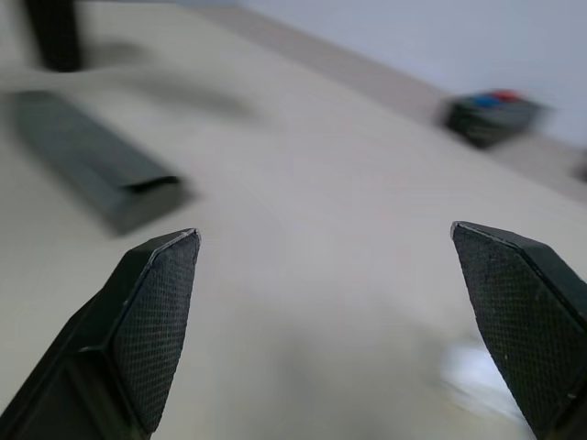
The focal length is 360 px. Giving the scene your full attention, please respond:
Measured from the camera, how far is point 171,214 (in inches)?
10.88

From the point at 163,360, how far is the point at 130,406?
12 mm

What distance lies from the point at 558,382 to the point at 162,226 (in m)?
0.246

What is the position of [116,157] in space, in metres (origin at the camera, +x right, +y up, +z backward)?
(-0.126, 0.046, -0.263)

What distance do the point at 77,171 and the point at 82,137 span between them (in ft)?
0.124

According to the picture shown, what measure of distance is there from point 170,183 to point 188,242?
185mm

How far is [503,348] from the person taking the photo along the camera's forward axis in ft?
0.251

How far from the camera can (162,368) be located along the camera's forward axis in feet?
0.238

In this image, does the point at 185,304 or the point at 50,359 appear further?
the point at 185,304

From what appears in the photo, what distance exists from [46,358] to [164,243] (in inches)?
1.24

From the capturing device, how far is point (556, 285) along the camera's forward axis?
0.207 feet

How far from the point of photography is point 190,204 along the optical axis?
287mm

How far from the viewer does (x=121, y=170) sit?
0.251m

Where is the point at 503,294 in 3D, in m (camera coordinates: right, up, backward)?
(0.045, -0.016, -0.076)

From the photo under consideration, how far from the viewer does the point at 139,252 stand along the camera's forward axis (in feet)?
0.244

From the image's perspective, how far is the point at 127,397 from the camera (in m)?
0.060

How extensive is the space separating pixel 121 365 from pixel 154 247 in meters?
0.025

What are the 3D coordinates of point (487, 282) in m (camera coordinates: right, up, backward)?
(0.046, -0.015, -0.083)

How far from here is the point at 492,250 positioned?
8.2 cm

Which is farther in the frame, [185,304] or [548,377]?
[185,304]
